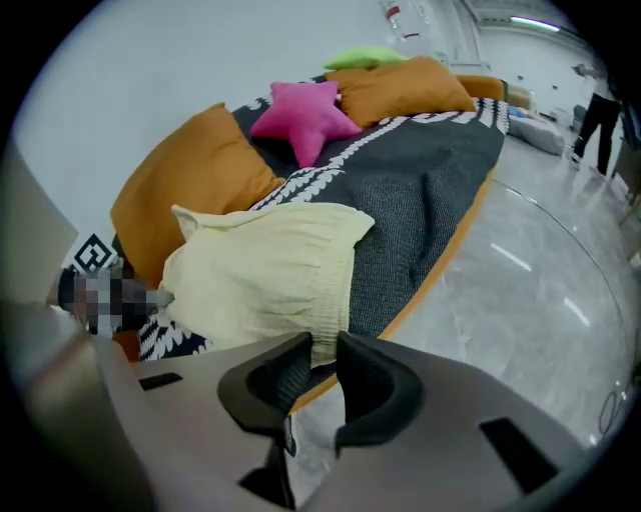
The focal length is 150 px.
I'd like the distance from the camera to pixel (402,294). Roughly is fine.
roughly 13 centimetres

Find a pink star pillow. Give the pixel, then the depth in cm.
(300,120), 36 centimetres

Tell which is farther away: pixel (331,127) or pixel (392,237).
pixel (331,127)

